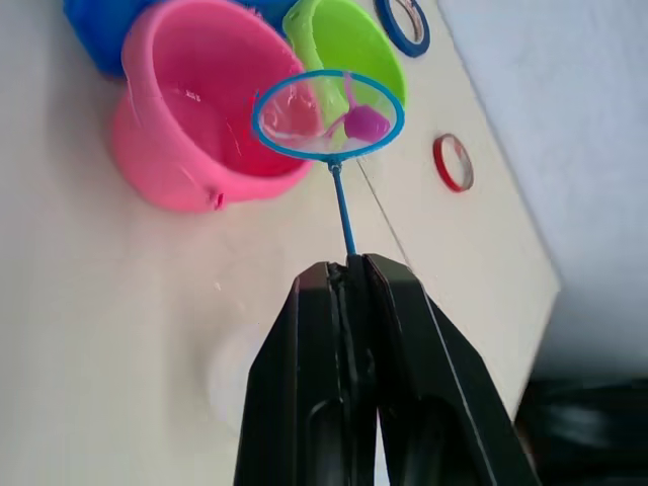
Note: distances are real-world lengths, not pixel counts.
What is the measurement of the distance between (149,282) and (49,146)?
90mm

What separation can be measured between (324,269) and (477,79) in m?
0.62

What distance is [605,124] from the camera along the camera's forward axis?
62.1 centimetres

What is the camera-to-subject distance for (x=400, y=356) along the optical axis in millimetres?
60

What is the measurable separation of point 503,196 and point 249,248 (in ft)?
1.48

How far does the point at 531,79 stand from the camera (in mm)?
627

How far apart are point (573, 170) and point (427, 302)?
2.382ft

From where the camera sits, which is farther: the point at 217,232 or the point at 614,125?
the point at 614,125

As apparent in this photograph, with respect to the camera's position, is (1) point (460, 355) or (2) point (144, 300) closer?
(1) point (460, 355)

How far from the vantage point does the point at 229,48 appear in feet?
0.77

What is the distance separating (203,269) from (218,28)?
142mm

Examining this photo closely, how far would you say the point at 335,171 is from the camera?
197 millimetres

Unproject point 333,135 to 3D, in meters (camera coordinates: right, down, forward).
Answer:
(0.005, -0.053, 0.200)

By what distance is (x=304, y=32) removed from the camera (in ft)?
0.92

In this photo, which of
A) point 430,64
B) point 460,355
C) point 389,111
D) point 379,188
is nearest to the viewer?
point 460,355

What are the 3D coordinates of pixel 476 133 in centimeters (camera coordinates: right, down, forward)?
(21.8, -15.3, 56.8)

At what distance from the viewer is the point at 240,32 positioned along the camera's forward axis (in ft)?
0.75

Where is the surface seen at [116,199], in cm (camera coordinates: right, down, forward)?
(-11.8, -2.3, 22.4)

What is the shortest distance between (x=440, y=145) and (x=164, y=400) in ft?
1.34

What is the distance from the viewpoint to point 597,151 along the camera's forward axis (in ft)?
2.12

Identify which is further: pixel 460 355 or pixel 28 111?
pixel 28 111

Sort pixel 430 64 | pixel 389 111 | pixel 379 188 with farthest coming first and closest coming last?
pixel 430 64 → pixel 379 188 → pixel 389 111

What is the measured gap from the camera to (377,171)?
0.40 m
